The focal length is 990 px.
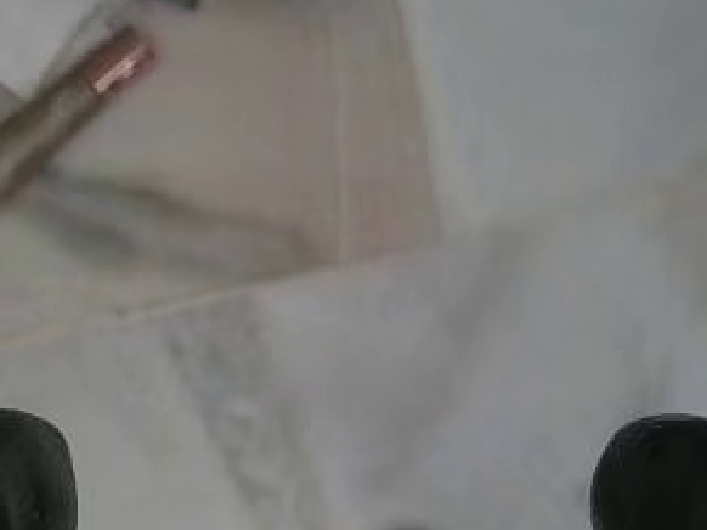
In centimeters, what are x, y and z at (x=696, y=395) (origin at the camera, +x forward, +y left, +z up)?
(65.3, -22.2, -8.6)

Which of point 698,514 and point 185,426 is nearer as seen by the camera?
point 698,514

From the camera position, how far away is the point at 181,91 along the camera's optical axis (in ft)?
2.188

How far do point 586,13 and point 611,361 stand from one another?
0.227 metres

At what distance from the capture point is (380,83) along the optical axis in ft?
2.204

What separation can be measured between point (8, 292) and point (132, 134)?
13.4cm

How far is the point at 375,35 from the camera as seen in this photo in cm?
67.5

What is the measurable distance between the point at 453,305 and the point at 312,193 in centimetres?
11.8

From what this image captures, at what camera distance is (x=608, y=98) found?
674 millimetres

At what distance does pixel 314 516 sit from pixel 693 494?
0.573 metres

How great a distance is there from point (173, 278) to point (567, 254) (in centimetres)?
25.8

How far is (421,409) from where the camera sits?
648mm

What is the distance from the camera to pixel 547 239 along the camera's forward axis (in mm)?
662

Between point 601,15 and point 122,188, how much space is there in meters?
0.333

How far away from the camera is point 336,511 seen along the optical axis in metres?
0.640

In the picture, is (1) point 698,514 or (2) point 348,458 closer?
(1) point 698,514

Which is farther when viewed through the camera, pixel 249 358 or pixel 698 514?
pixel 249 358

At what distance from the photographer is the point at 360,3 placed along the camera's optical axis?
2.223ft

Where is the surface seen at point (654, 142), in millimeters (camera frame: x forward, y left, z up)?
(671, -195, 77)

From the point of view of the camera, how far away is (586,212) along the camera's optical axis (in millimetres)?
664

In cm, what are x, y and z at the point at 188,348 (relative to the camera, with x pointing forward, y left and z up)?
(65.1, 10.9, -5.6)
